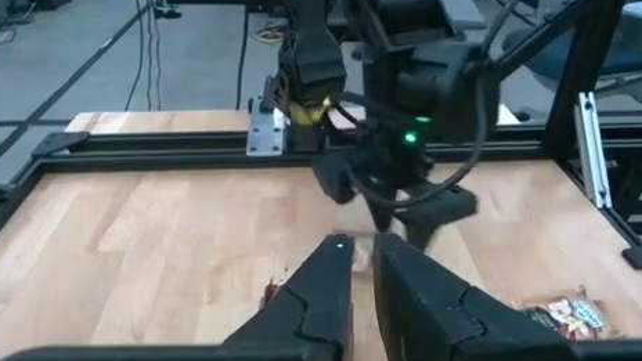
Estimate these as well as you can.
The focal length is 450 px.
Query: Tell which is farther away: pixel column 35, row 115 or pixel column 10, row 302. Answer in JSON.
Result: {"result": "pixel column 35, row 115"}
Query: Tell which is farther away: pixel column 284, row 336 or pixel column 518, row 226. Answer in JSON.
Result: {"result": "pixel column 518, row 226"}
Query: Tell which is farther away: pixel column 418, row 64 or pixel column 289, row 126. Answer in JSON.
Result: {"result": "pixel column 289, row 126"}
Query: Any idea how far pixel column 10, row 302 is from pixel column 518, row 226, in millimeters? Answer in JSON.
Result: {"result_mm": 541}
